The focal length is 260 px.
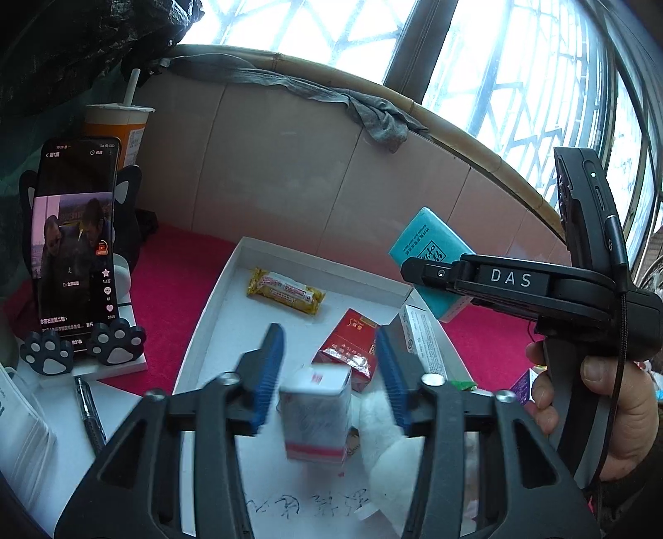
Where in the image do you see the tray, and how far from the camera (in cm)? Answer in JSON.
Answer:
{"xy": [233, 286], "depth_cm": 27.3}

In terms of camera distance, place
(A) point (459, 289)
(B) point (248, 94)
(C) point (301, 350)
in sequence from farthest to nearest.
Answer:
1. (B) point (248, 94)
2. (C) point (301, 350)
3. (A) point (459, 289)

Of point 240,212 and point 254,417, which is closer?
point 254,417

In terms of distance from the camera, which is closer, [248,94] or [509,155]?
[248,94]

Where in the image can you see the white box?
(315, 414)

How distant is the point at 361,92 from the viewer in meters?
0.298

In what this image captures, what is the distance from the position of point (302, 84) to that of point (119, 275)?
303 millimetres

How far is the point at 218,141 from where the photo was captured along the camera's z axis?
28.9 cm

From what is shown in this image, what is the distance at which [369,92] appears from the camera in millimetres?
300

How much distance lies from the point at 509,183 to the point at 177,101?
615 millimetres

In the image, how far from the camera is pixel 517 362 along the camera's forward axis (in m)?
0.356

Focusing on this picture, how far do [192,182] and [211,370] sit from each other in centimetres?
26.4

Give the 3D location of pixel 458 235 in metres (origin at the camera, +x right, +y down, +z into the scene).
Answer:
(0.237, -0.067, 0.418)

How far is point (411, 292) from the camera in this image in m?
0.364

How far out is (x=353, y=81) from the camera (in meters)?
0.290

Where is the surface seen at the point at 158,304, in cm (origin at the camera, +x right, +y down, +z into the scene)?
(-16.3, 3.2, 20.6)

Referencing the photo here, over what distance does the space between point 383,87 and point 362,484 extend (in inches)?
18.13

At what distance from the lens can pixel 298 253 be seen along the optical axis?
1.038ft

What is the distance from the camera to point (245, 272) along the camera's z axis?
11.97 inches
